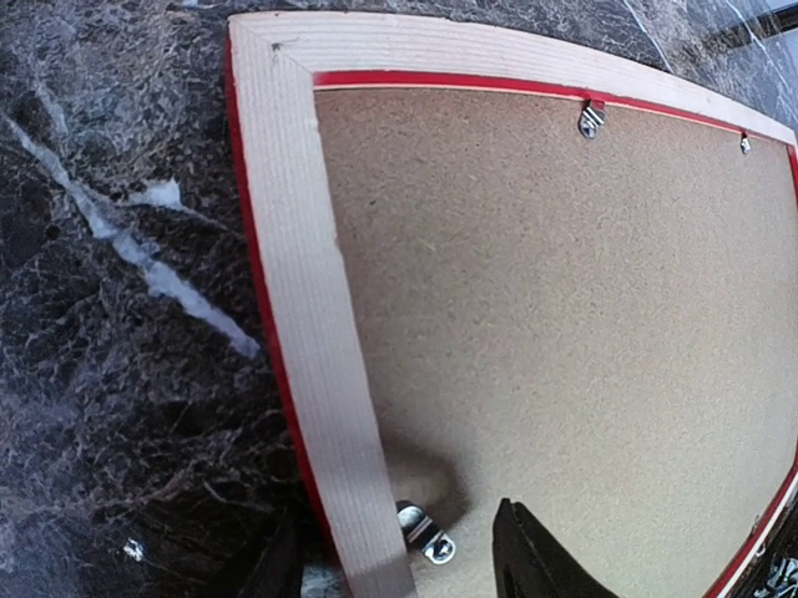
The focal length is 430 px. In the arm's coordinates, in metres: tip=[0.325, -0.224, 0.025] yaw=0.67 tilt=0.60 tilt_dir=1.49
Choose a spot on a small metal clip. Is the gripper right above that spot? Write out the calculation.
Small metal clip: at (594, 115)
Where the gripper would land: (398, 527)
Error right in the picture ≈ 0.086 m
Error up in the picture ≈ 0.121 m
Picture right, in the arm's axes = (cos(yaw), sin(yaw)) = (cos(0.67), sin(0.67)) = (0.784, 0.621)
Picture up, in the arm's axes = (-sin(yaw), cos(yaw)) = (-0.621, 0.784)
Move = error right × picture right + error up × picture up = 0.086 × (0.784, 0.621) + 0.121 × (-0.621, 0.784) = (-0.008, 0.148) m
Target = tip + move = (0.325, -0.224) + (-0.008, 0.148) = (0.317, -0.076) m
Length of the move = √((-0.008)² + 0.148²) = 0.148 m
Lined up (within 0.02 m)? 0.148 ≥ 0.02, so no
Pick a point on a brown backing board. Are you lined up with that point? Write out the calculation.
Brown backing board: at (575, 304)
Where the gripper would land: (398, 527)
Error right in the picture ≈ 0.069 m
Error up in the picture ≈ 0.052 m
Picture right, in the arm's axes = (cos(yaw), sin(yaw)) = (cos(0.67), sin(0.67)) = (0.784, 0.621)
Picture up, in the arm's axes = (-sin(yaw), cos(yaw)) = (-0.621, 0.784)
Move = error right × picture right + error up × picture up = 0.069 × (0.784, 0.621) + 0.052 × (-0.621, 0.784) = (0.022, 0.084) m
Target = tip + move = (0.325, -0.224) + (0.022, 0.084) = (0.347, -0.140) m
Length of the move = √(0.022² + 0.084²) = 0.087 m
Lined up (within 0.02 m)? 0.087 ≥ 0.02, so no
